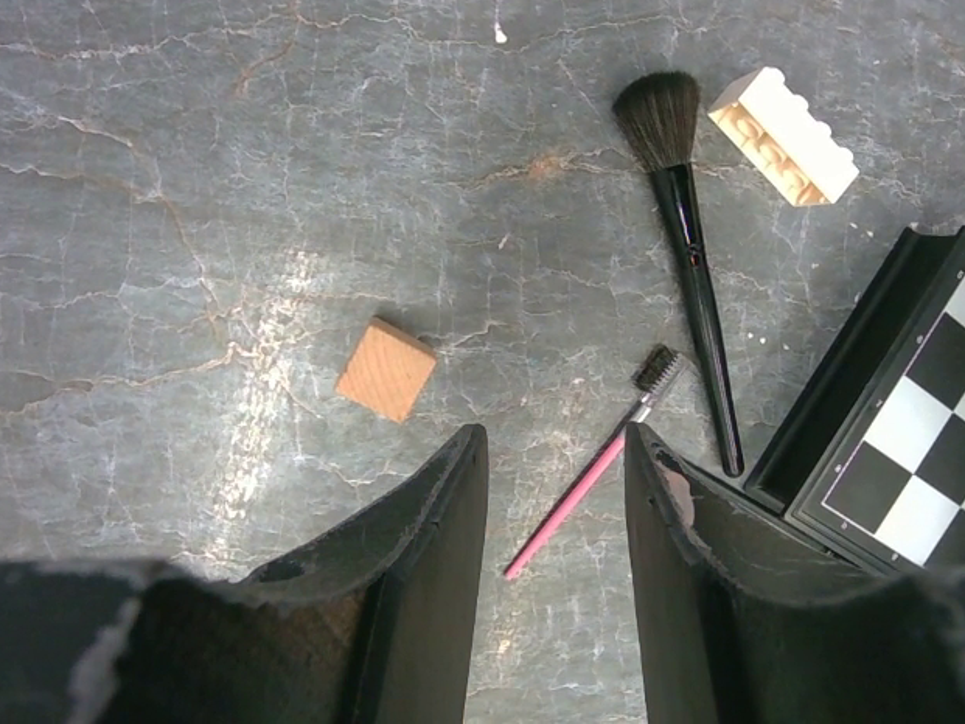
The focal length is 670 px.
Operator: If the gripper visits the wooden block at [389, 367] and then comes home, is the homeward part of the trip rightward as seen from the wrist camera?
Robot: Yes
Operator: If the gripper closed right now aiming at the wooden block at [389, 367], on which side of the wooden block at [389, 367], from the camera's view, would the gripper close, left or right?
Robot: Right
